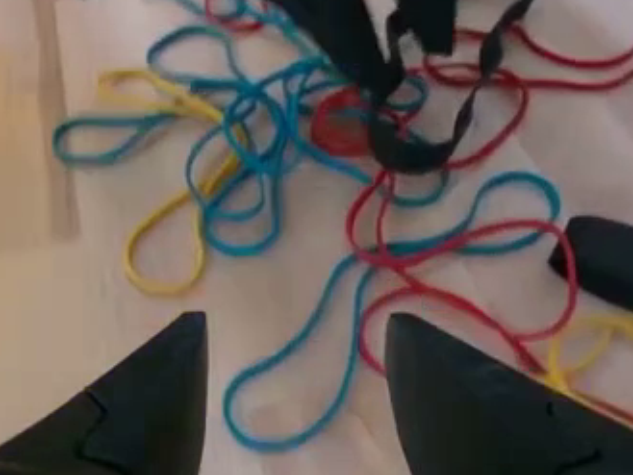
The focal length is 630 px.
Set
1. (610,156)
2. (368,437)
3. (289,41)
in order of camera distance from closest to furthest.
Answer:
(368,437) < (610,156) < (289,41)

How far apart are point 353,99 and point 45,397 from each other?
169mm

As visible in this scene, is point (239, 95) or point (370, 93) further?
point (239, 95)

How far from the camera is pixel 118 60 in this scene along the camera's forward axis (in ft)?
0.919

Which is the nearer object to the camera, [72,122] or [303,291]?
[303,291]

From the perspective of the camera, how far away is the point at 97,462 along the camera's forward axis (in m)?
0.056

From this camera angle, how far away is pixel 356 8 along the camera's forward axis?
20.8cm

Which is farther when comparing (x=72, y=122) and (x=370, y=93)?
(x=72, y=122)

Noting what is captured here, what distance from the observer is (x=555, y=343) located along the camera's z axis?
210mm

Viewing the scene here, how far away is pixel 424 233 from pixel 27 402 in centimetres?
14.8

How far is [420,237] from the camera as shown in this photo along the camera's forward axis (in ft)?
0.761

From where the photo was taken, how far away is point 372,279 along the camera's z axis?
0.221 m

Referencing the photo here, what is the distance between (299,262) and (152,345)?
0.447 feet

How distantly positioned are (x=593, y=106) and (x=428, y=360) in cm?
22.3

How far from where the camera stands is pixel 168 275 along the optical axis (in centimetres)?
21.7

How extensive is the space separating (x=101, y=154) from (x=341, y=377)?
131 mm

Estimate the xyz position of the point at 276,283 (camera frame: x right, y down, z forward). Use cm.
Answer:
(-1.5, 1.6, 21.8)

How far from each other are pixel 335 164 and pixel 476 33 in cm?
10.5

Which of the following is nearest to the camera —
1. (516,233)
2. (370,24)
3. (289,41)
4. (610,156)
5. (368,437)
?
(368,437)

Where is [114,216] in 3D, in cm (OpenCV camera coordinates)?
(-7.7, -0.8, 23.0)

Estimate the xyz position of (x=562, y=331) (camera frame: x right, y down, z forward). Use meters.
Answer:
(0.079, 0.031, 0.213)

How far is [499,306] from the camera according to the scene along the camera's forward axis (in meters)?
0.218

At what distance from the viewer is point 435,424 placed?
3.45 inches
